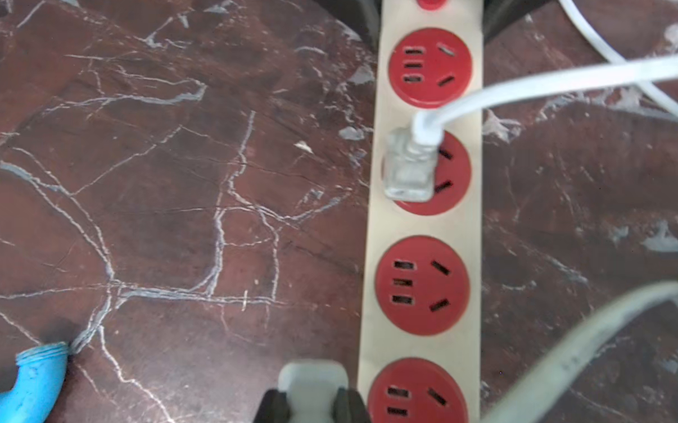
Looking at this photo, would you say the grey plug near (313, 380) is nearer to the camera than the cream power strip near (421, 226)? Yes or no?

yes

What is the true 3D distance from the grey plug near (313, 380) to the empty end socket near (417, 413) in millimetres? Leave out the unit.

67

What's the depth of the empty end socket near (417, 413) in this frame in millimetres? Leave out the unit.

146

Hey, which is nearer the camera, the spot at (395, 244) or the spot at (656, 179)?

spot at (395, 244)

Which one's nearer, the spot at (670, 148) or the spot at (398, 360)?

spot at (398, 360)

How much distance separates the camera from the spot at (597, 205) in millimetres? Leave out the unit.

195

